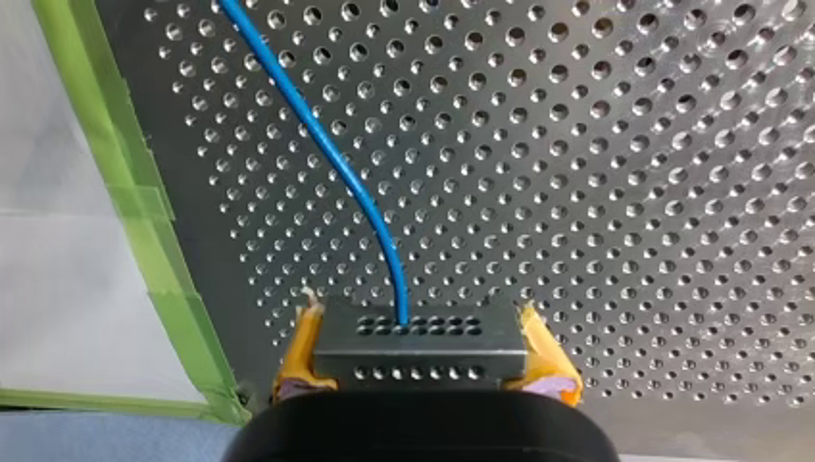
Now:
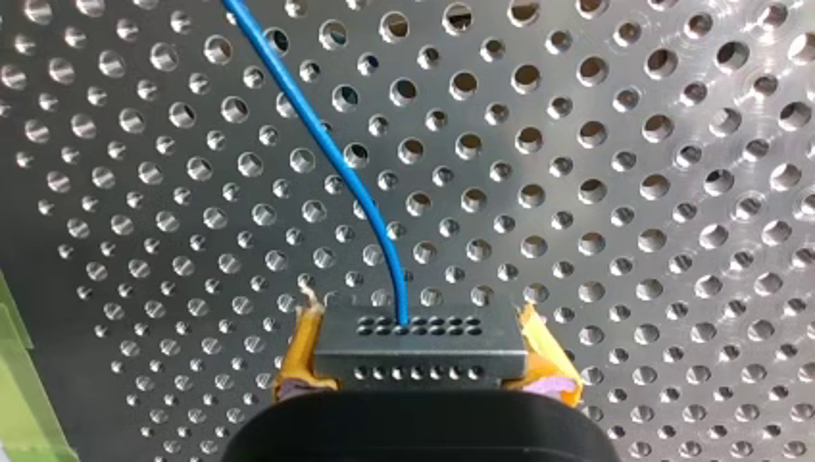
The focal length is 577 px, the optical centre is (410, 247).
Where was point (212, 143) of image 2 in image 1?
[306, 77]
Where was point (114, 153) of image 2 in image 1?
[239, 83]
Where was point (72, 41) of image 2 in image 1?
[214, 7]
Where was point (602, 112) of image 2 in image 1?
[566, 58]
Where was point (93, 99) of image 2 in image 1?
[227, 46]
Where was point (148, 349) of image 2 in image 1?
[256, 221]
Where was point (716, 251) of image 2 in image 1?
[642, 152]
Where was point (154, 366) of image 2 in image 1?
[259, 233]
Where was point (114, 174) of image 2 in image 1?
[239, 97]
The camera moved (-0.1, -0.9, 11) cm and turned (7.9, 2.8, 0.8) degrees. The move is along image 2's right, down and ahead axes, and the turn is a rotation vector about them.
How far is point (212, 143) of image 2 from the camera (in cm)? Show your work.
In image 1: (306, 77)
Lens distortion: small
Corrected for the turn = (306, 77) rotated by (-7.9, -2.8, -0.8) degrees = (278, 161)
Shift in x = 278 - 212 = 66 px
Pixels from centre = 278 - 410 = -132 px
Depth = (focal length * move right - pixels from centre * move ahead) / shift = (577 * (-0.1) - (-132) * 11) / 66 = (-57.7 - (-1452)) / 66 = 1394.3 / 66 = 21.1 cm
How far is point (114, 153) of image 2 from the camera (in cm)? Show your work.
In image 1: (239, 83)
Lens distortion: small
Corrected for the turn = (239, 83) rotated by (-7.9, -2.8, -0.8) degrees = (212, 167)
Shift in x = 212 - 114 = 98 px
Pixels from centre = 212 - 410 = -198 px
Depth = (focal length * move right - pixels from centre * move ahead) / shift = (577 * (-0.1) - (-198) * 11) / 98 = (-57.7 - (-2178)) / 98 = 2120.3 / 98 = 21.6 cm
